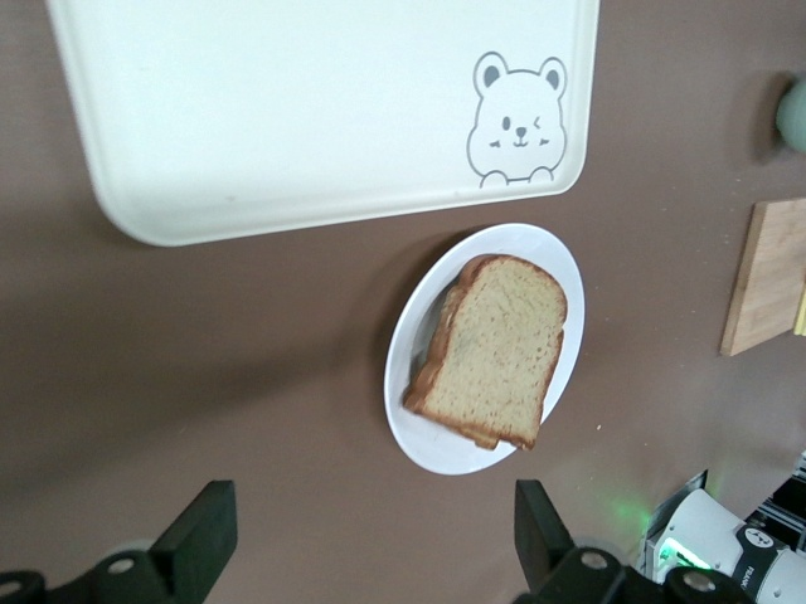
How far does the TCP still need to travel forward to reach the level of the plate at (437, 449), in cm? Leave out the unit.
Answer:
24.7
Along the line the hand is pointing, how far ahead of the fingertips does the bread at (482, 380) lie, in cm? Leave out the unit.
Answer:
21.0
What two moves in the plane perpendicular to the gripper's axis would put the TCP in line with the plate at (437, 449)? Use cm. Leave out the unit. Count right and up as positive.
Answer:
3.6, -8.1
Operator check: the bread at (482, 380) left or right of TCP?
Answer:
right
